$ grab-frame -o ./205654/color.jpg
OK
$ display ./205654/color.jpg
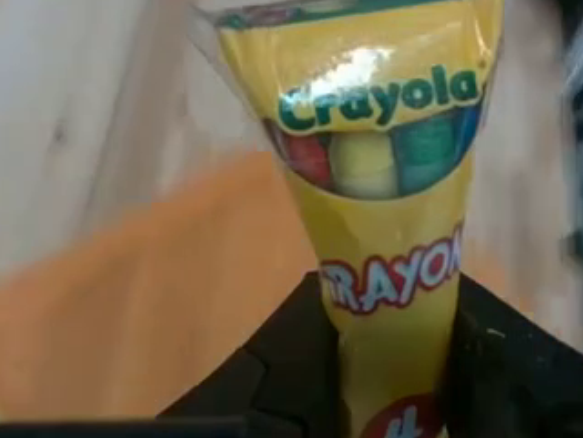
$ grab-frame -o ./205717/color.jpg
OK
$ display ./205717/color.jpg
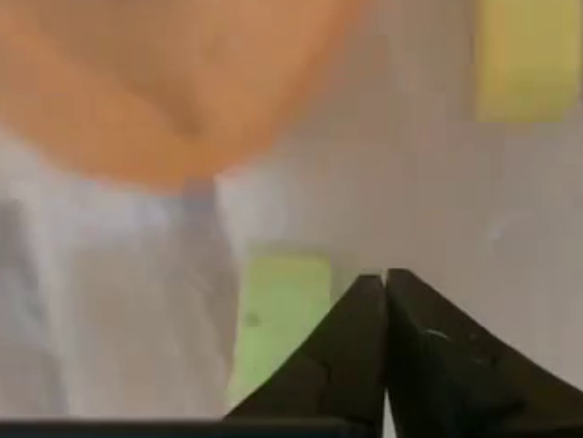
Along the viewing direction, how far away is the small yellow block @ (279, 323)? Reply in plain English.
Seen from the camera, the small yellow block @ (279, 323) lies at a depth of 12.6 centimetres.
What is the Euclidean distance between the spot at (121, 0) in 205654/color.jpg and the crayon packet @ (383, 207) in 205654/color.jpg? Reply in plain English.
Taking depth into account, the spot at (121, 0) in 205654/color.jpg and the crayon packet @ (383, 207) in 205654/color.jpg are 34.9 centimetres apart.
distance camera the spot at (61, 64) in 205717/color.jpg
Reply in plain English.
The range from the camera to the spot at (61, 64) in 205717/color.jpg is 13.1 centimetres.
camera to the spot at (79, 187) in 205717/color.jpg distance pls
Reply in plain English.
The camera's distance to the spot at (79, 187) in 205717/color.jpg comes out to 13.2 centimetres.
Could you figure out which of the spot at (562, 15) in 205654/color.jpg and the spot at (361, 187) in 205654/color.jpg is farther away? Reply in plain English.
Comparing the spot at (361, 187) in 205654/color.jpg and the spot at (562, 15) in 205654/color.jpg, the more distant object is the spot at (562, 15) in 205654/color.jpg.
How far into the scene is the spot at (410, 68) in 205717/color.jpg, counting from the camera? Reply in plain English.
From the lens, the spot at (410, 68) in 205717/color.jpg is about 12.8 centimetres away.
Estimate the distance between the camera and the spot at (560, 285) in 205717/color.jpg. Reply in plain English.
The distance between the lens and the spot at (560, 285) in 205717/color.jpg is 13.0 centimetres.
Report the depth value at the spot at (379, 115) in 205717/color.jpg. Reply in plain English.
Relative to the camera, the spot at (379, 115) in 205717/color.jpg sits at a depth of 12.9 centimetres.
